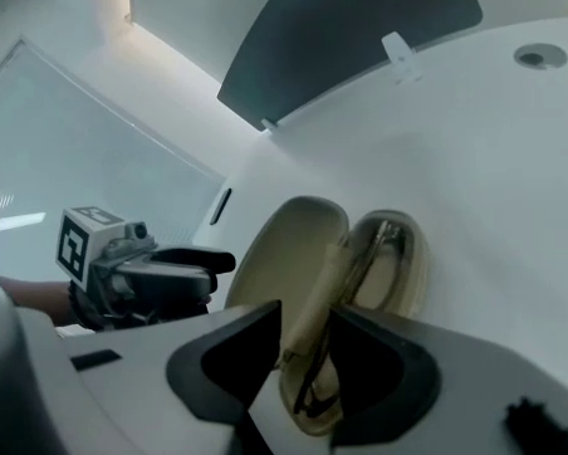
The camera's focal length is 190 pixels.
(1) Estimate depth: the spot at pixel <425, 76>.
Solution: Around 17.7 cm.
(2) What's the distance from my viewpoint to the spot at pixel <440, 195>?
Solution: 12.8 cm.
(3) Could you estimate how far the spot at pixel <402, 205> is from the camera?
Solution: The depth is 15.6 cm.
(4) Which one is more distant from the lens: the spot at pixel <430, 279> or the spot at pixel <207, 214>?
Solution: It would be the spot at pixel <207, 214>.
